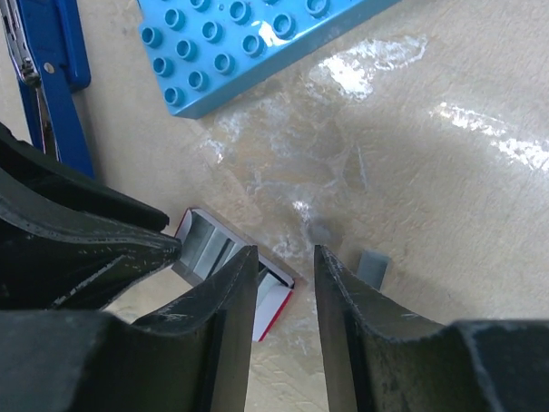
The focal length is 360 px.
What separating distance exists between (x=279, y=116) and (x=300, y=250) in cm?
6.8

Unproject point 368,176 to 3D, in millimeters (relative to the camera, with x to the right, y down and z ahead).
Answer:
(43, -13, 162)

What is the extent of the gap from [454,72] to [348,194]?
0.220ft

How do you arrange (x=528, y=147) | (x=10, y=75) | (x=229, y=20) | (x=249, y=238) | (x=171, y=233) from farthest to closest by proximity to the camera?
(x=10, y=75) → (x=171, y=233) → (x=249, y=238) → (x=229, y=20) → (x=528, y=147)

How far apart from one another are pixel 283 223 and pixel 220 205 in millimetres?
38

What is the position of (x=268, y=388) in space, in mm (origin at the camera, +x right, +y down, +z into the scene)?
(-4, 104, 200)

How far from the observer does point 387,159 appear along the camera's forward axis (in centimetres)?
15.8

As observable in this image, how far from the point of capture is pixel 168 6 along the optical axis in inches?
6.83

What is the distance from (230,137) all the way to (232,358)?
0.128 m

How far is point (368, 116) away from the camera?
0.159 meters

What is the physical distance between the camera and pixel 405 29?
14.8 centimetres

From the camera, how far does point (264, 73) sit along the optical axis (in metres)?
0.169

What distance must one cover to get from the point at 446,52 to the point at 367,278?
0.103 meters

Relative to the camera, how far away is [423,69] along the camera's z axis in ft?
0.481

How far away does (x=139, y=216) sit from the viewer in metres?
0.178

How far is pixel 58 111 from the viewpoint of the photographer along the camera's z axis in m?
0.211

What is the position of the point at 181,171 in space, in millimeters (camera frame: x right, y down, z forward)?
(-53, -20, 206)

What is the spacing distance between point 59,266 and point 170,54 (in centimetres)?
10.9

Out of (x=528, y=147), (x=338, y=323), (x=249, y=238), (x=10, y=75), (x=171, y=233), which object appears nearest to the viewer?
(x=338, y=323)

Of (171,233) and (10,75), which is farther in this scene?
(10,75)

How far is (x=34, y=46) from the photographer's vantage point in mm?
205

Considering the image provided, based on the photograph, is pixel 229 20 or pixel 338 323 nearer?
pixel 338 323

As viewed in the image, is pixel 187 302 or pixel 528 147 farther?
pixel 528 147
